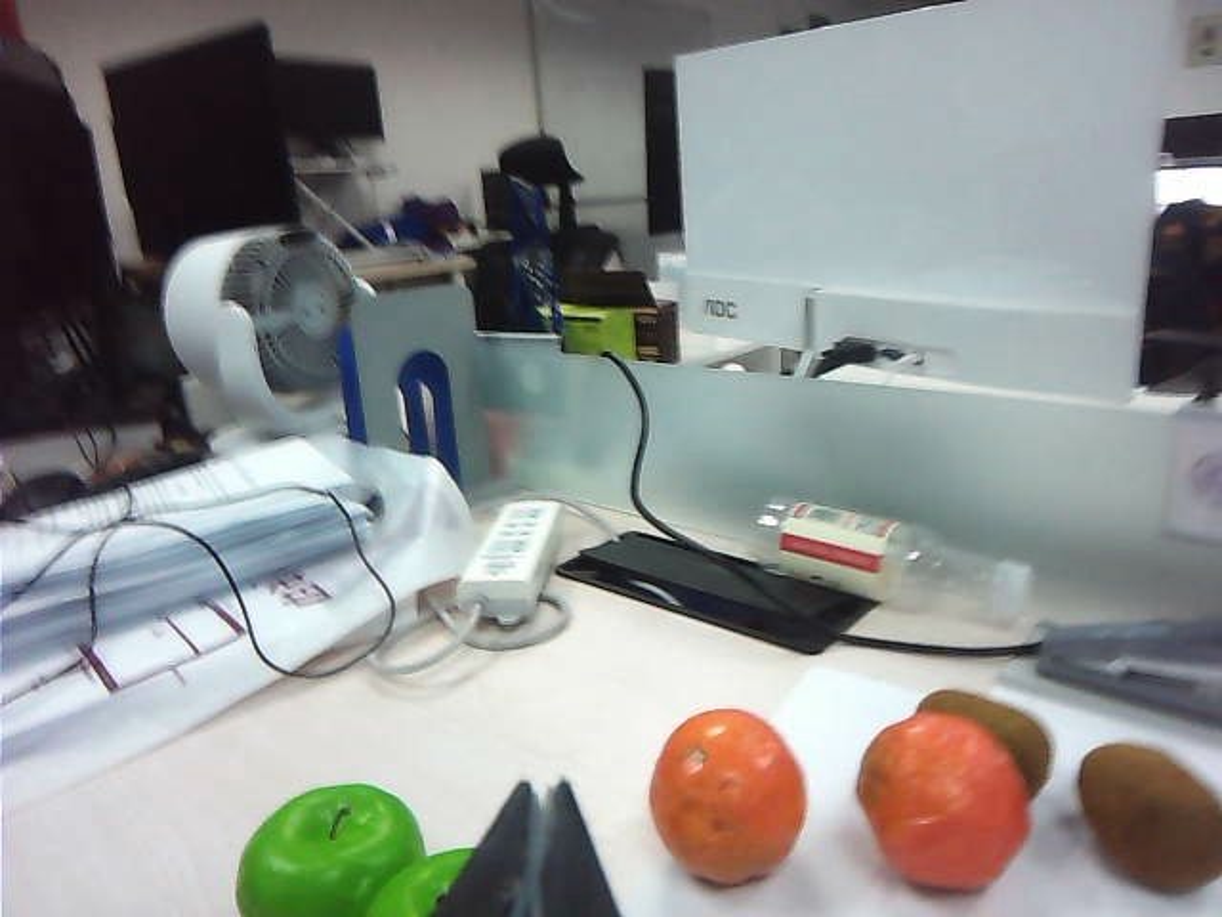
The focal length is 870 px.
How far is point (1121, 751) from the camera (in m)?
0.41
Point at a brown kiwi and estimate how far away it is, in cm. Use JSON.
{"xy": [1016, 730], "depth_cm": 44.8}
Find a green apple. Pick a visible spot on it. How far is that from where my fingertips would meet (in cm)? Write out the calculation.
Where the fingertips would meet: pixel (540, 794), depth ≈ 9.6 cm
Green apple: pixel (329, 849), depth ≈ 37.3 cm
Ahead = object depth − fingertip depth = 37.3 − 9.6 = 27.7 cm
Right of the fingertips ≈ -11.6 cm
Down from the fingertips ≈ 13.1 cm
Total distance = √(ahead² + right² + down²) = √(27.7² + (-11.6)² + 13.1²) = 32.8 cm
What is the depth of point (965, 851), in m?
0.38
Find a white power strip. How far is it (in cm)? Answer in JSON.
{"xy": [506, 574], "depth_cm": 68.2}
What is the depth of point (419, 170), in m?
4.58
